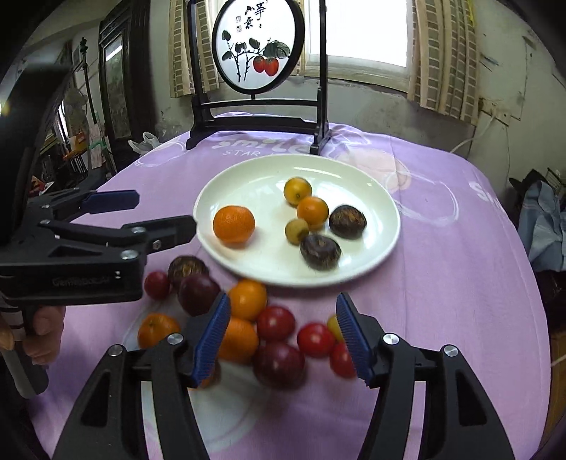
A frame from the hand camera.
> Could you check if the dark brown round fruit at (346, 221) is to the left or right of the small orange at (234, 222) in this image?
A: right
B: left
A
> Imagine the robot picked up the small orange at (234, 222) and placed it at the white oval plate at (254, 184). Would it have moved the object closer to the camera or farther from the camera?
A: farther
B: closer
A
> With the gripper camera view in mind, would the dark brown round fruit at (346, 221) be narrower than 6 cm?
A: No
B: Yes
B
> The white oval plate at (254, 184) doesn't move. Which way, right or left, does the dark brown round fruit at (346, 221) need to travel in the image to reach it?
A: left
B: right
A
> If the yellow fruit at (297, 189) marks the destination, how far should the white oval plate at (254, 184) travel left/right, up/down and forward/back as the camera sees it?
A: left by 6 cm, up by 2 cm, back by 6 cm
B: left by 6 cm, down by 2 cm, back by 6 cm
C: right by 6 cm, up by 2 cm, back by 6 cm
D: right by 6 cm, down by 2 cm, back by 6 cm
D
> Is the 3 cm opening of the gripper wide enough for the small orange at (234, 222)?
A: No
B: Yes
A
